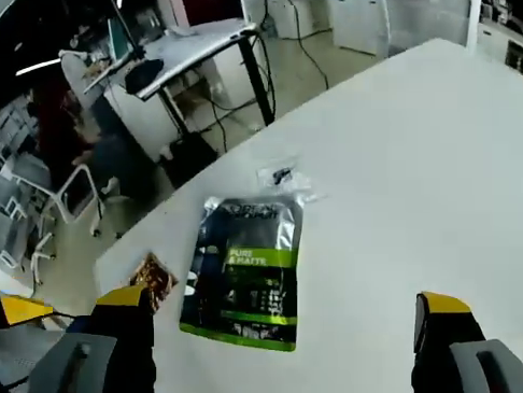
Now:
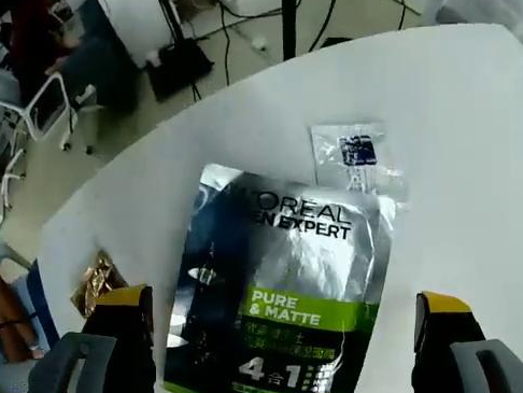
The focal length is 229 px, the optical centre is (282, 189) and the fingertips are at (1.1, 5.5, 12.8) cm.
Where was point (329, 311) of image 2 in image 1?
[270, 255]
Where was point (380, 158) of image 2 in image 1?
[294, 177]
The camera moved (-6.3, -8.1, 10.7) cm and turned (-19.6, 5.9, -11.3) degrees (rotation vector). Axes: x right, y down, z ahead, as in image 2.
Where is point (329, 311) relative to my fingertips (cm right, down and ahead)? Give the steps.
In image 1: (270, 255)
Lens distortion: too large to triangulate
Depth ~ 10.7 cm
Right of the camera ~ 2.5 cm
Down from the camera ~ 6.5 cm
From the fingertips = (right, down, depth) - fingertips = (2.5, 6.5, 10.7) - (1.1, 5.5, 12.8) = (1.4, 1.0, -2.1) cm
If I closed now, would that point be between the fingertips? yes
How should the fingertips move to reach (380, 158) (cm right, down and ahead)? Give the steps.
In image 1: (294, 177)
Lens distortion: too large to triangulate
Depth ~ 13.8 cm
Right of the camera ~ 6.4 cm
Down from the camera ~ -2.0 cm
From the fingertips = (right, down, depth) - fingertips = (6.4, -2.0, 13.8) - (1.1, 5.5, 12.8) = (5.3, -7.5, 1.0) cm
If I closed now, would that point be between the fingertips? no
